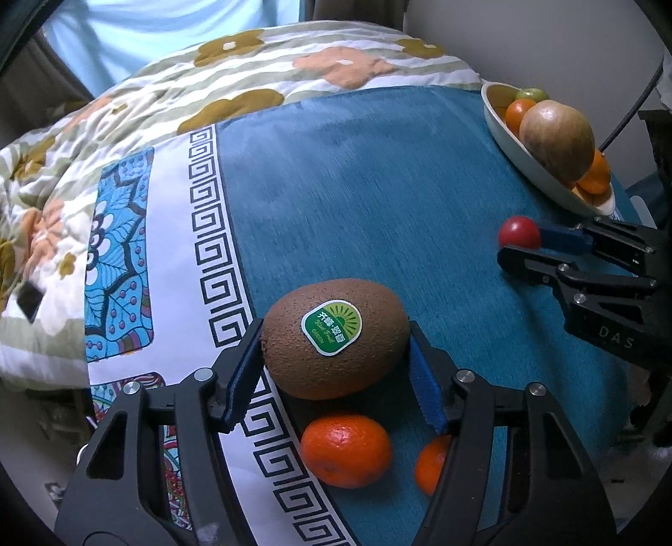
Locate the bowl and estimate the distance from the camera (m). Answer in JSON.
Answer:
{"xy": [529, 167], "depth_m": 0.163}

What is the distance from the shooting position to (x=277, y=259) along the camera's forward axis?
14.6cm

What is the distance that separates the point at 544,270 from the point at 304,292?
5.13 inches

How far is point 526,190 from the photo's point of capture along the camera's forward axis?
18.0cm

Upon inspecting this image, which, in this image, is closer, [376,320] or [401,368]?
[376,320]

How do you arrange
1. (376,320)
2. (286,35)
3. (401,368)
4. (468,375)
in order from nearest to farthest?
(468,375)
(376,320)
(401,368)
(286,35)

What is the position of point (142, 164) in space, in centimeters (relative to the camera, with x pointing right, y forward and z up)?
(-17.4, 17.2, 9.4)

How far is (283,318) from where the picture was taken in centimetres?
9.4

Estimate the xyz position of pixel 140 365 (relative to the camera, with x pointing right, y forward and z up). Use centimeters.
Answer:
(-11.4, 11.4, -5.6)

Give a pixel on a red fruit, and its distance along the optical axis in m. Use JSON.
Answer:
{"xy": [519, 232], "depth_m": 0.136}

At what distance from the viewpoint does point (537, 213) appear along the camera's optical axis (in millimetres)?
171

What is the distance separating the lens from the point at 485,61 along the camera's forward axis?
0.663m

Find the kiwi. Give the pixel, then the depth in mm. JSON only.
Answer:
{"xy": [336, 338], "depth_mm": 88}

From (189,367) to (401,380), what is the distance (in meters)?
0.112

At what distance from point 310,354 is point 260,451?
72 millimetres

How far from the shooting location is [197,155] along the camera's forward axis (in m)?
0.175

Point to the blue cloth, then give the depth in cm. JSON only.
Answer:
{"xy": [359, 201], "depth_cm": 16.4}

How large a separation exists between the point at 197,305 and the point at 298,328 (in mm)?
77

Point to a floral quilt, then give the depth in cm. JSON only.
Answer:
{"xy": [167, 108], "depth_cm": 49.6}

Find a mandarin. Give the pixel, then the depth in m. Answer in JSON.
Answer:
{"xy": [346, 450], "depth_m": 0.083}

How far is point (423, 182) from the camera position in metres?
0.174

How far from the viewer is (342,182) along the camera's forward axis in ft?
0.556

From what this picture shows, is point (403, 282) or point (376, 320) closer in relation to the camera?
point (376, 320)
